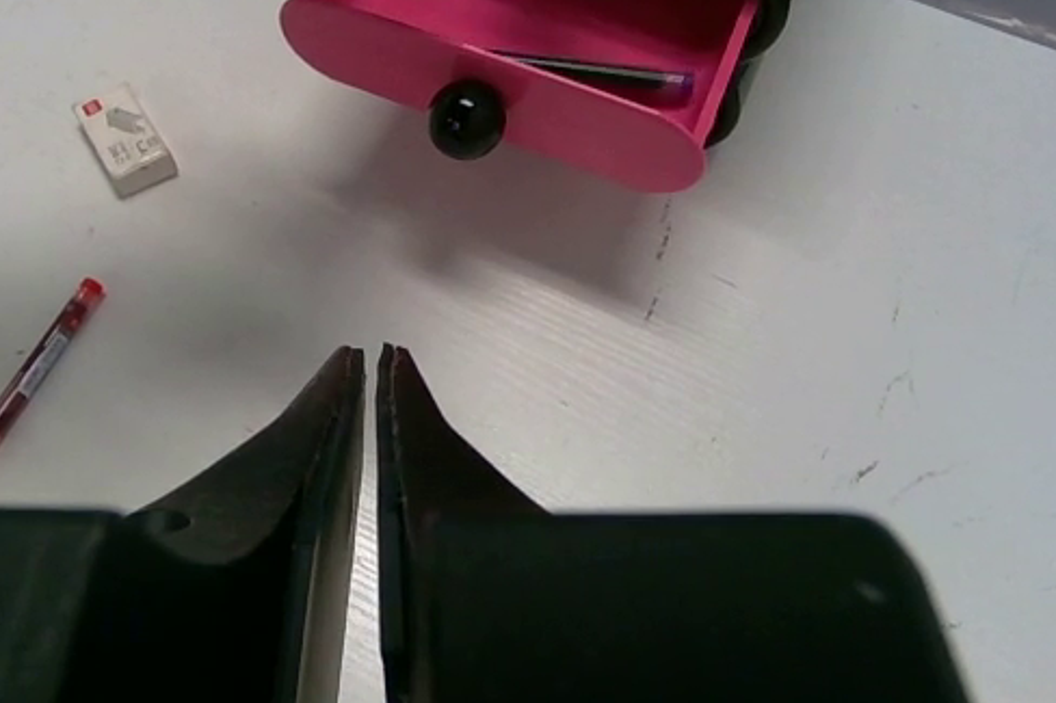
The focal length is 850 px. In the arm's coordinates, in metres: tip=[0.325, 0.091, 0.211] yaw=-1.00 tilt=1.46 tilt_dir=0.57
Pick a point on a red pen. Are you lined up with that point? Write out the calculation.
Red pen: pixel (20, 392)
Spot straight below the gripper: (392, 607)
Offset right in the image ~ -0.157 m
Offset up in the image ~ 0.083 m
Image right, in the arm's axes = (cos(yaw), sin(yaw)) = (cos(-1.00), sin(-1.00)) = (0.540, -0.841)
Image up, in the arm's axes = (-sin(yaw), cos(yaw)) = (0.841, 0.540)
Move = offset right * image right + offset up * image up = -0.157 * (0.540, -0.841) + 0.083 * (0.841, 0.540) = (-0.015, 0.177) m
Target = tip + move = (0.325, 0.091) + (-0.015, 0.177) = (0.310, 0.268) m
Distance to move = sqrt((-0.015)**2 + 0.177**2) = 0.178 m
Lined up (within 0.02 m)? 0.178 >= 0.02, so no
